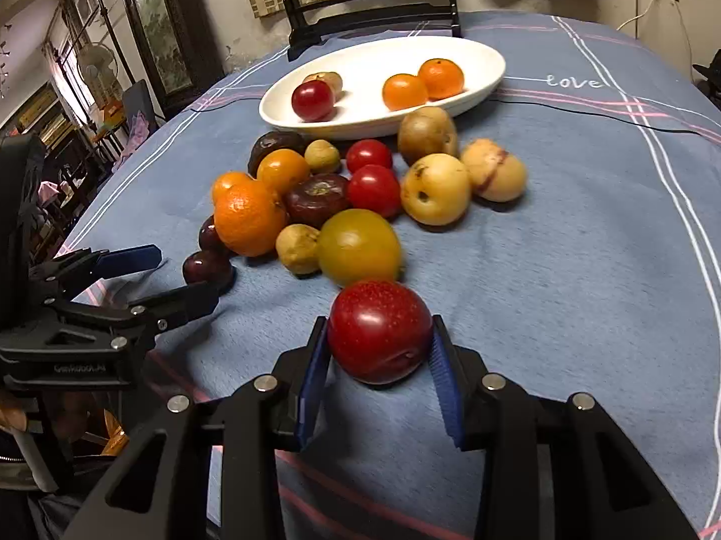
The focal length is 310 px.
would the red apple located at (380, 325) be more than 4 inches across No
The white plate located at (364, 66) and the red apple located at (380, 325): distance? Measure in inches. Round it. Just about 14 inches.
